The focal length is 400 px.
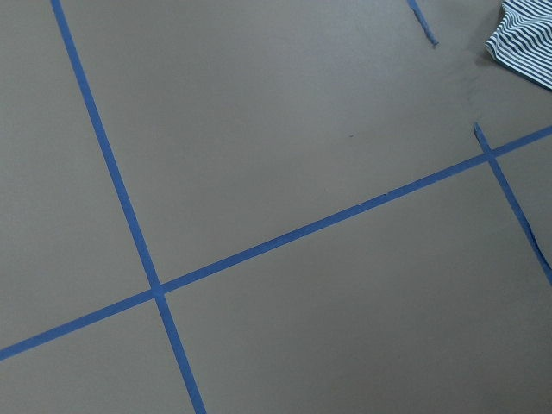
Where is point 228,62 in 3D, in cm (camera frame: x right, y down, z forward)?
(-5.6, -17.1, 46.6)

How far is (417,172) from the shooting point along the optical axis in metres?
0.458

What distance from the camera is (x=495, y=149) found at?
1.540ft

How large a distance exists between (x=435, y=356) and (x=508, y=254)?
0.142 meters

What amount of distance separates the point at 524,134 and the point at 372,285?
0.262 metres

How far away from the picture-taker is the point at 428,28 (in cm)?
49.2

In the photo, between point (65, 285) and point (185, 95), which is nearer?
point (65, 285)

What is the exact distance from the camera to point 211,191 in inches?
17.25

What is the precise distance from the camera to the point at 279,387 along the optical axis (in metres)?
0.407

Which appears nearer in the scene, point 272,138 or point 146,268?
point 146,268

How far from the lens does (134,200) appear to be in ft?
1.414

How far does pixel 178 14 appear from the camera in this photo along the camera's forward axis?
0.473 metres

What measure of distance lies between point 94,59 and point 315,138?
0.875 ft

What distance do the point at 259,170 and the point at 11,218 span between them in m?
0.265

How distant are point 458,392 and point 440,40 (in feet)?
1.324

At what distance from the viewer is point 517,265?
1.464ft

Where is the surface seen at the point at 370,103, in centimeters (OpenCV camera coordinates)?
(11.0, -12.4, 46.9)

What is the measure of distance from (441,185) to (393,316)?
0.158m

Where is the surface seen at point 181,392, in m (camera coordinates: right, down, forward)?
(-0.095, 0.183, 0.400)

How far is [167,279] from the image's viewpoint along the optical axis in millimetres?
418

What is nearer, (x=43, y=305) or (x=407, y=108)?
(x=43, y=305)
